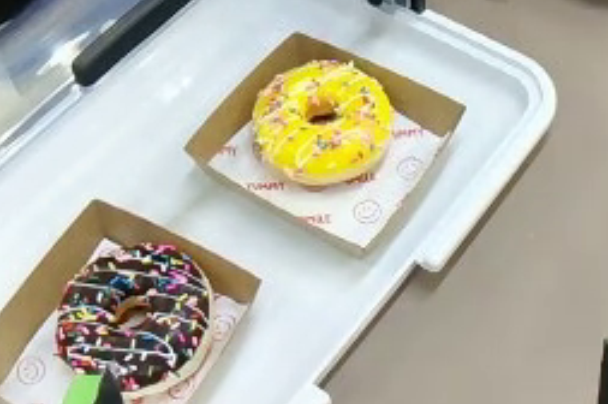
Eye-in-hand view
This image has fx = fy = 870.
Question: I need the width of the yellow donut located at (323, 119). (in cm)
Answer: It measures about 9.2 cm.

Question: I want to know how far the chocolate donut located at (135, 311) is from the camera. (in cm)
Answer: 47.6 cm from the camera.

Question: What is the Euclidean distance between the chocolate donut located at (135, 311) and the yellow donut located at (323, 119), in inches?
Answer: 7.3 in or so.

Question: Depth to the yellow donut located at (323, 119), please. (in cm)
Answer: Somewhere near 58.4 cm.

